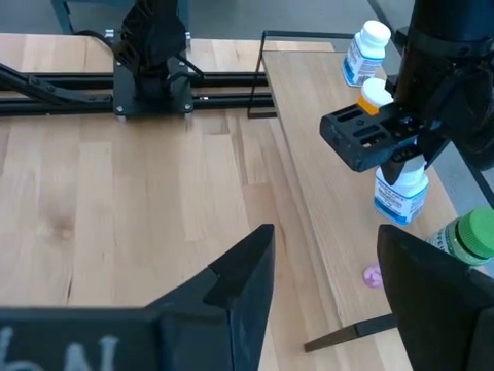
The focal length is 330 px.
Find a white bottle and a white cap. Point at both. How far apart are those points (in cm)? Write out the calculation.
White bottle: at (366, 53), depth ≈ 46.7 cm
White cap: at (376, 32), depth ≈ 45.3 cm
Difference across the image ≈ 2.5 cm
Depth difference = 46.7 − 45.3 = 1.4 cm
Total distance = √(difference across the image² + depth difference²) = √(2.5² + 1.4²) = 2.9 cm
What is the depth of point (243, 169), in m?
0.560
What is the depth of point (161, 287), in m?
0.439
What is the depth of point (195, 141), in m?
0.567
